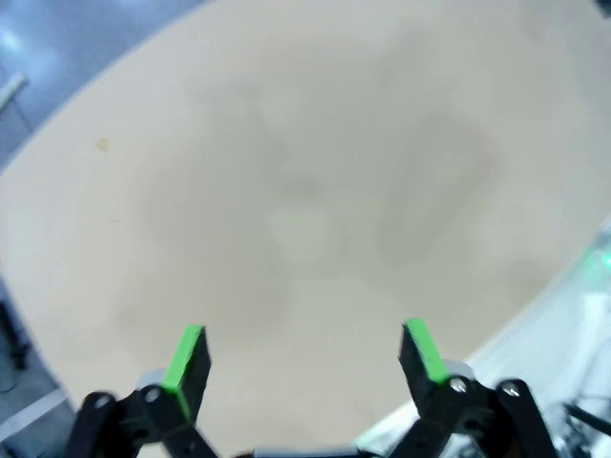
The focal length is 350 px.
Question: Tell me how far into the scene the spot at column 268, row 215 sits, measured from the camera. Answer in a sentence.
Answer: Along the camera's viewing axis, the spot at column 268, row 215 is 39.0 centimeters out.

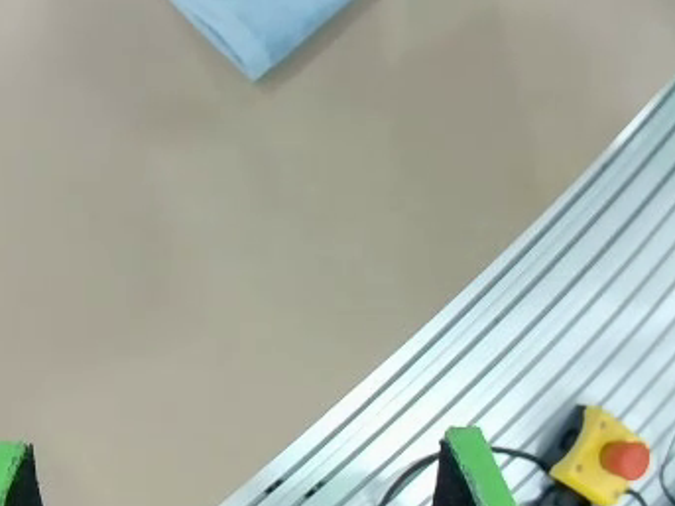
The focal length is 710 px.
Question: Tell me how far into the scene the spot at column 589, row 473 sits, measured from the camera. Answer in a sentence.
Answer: Along the camera's viewing axis, the spot at column 589, row 473 is 64.9 centimeters out.

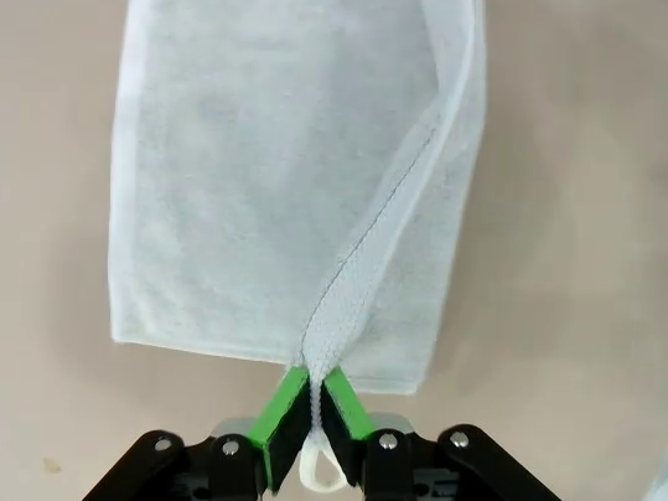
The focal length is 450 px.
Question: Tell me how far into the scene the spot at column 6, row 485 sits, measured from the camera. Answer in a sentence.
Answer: Along the camera's viewing axis, the spot at column 6, row 485 is 32.0 centimeters out.

